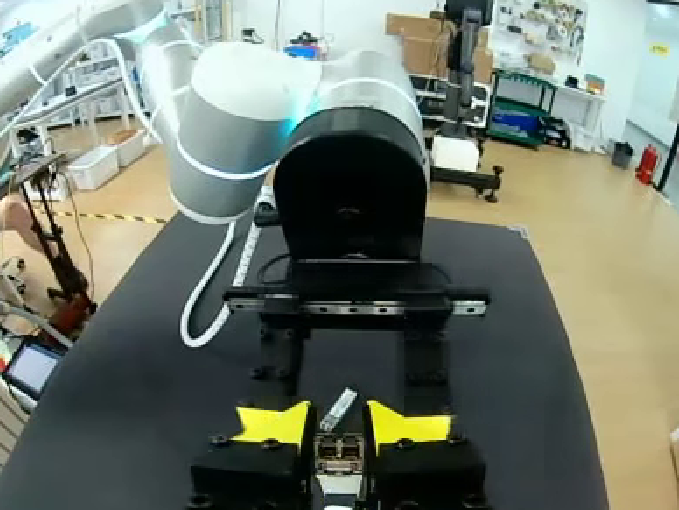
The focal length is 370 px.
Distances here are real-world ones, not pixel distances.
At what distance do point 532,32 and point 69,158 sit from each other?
5037mm

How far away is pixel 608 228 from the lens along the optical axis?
2.16 m

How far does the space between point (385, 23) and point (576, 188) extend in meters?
2.33

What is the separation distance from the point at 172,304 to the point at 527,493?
502 mm

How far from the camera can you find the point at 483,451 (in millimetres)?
324

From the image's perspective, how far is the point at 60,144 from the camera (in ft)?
11.27

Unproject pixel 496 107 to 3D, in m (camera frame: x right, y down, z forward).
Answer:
(1.578, -1.519, 3.324)

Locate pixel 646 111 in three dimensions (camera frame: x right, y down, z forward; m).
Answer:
(3.729, -1.830, 3.103)

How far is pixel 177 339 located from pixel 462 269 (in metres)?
0.43

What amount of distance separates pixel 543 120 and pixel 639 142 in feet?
4.92

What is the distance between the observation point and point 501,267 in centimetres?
57.2

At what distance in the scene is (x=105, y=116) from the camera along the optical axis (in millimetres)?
4144

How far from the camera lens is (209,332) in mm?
439

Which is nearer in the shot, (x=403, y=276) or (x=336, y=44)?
(x=403, y=276)

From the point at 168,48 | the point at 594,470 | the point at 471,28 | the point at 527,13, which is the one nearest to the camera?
the point at 594,470

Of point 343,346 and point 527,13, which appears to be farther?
point 527,13

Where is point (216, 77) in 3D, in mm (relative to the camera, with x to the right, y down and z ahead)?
(-100, -144, 264)

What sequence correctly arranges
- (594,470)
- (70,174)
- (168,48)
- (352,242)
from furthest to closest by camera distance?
(70,174)
(168,48)
(594,470)
(352,242)

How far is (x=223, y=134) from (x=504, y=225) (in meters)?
2.15

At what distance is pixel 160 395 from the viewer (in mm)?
366

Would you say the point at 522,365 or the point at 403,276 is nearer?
the point at 403,276

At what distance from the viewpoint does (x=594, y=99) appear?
11.185 feet

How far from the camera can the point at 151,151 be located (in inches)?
120.03
